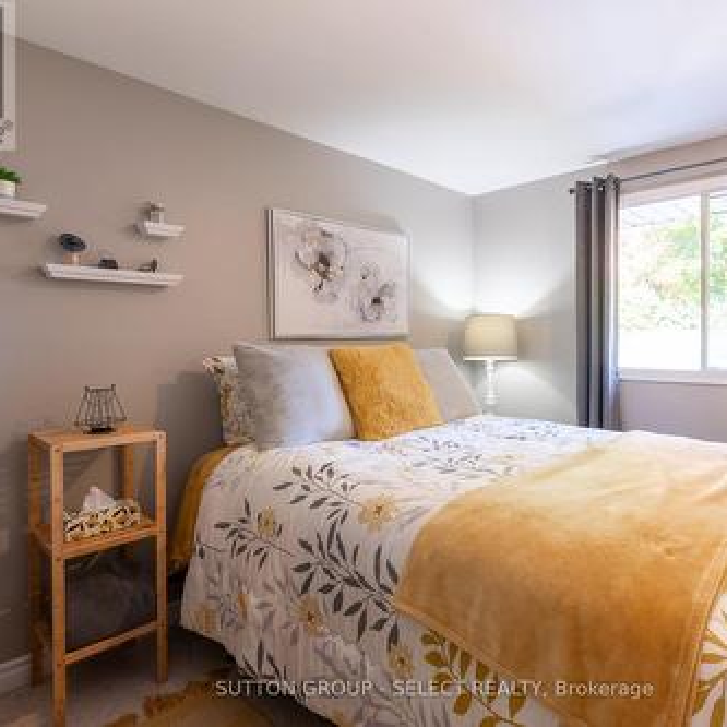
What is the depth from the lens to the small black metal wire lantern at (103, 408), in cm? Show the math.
Edges: (76, 415), (126, 415)
True size across the view ≈ 19.7 cm
Size in the image = 126 - 76 = 50 px
Focal length ≈ 520 px
Depth = focal length * true size / size in the image = 520 * 19.7 / 50 = 204.9 cm
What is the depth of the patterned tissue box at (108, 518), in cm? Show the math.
Edges: (64, 529), (141, 509)
True size across the view ≈ 27.6 cm
Size in the image = sqrt((141 - 64)^2 + (529 - 509)^2) = 80 px
Depth = focal length * true size / size in the image = 520 * 27.6 / 80 = 179.4 cm
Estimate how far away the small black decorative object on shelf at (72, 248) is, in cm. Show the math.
Edges: (72, 232), (72, 263)
True size across the view ≈ 11.5 cm
Size in the image = 263 - 232 = 31 px
Depth = focal length * true size / size in the image = 520 * 11.5 / 31 = 192.9 cm
